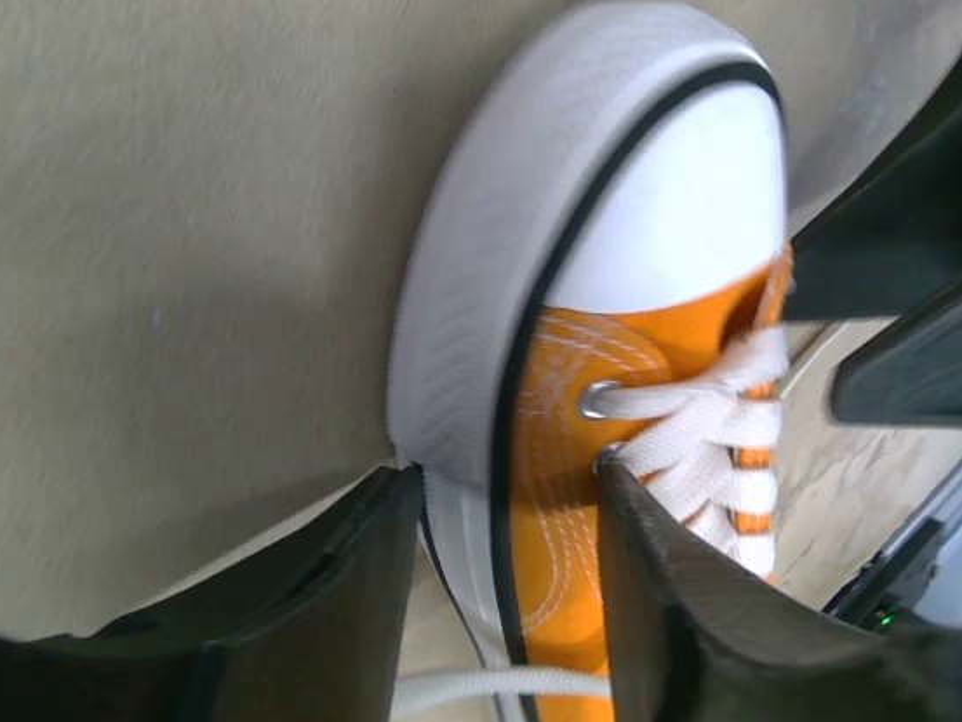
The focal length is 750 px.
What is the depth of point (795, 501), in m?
0.33
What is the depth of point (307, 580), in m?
0.09
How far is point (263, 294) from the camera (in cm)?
12.6
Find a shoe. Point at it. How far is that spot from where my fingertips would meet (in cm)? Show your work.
Where the fingertips would meet: at (504, 482), depth ≈ 14.8 cm
Shoe: at (590, 352), depth ≈ 13.3 cm
Forward = object depth − fingertip depth = 13.3 − 14.8 = -1.5 cm
Right of the fingertips ≈ 1.6 cm
Down from the fingertips ≈ -2.6 cm
Straight-line distance = √(forward² + right² + down²) = √((-1.5)² + 1.6² + (-2.6)²) = 3.4 cm
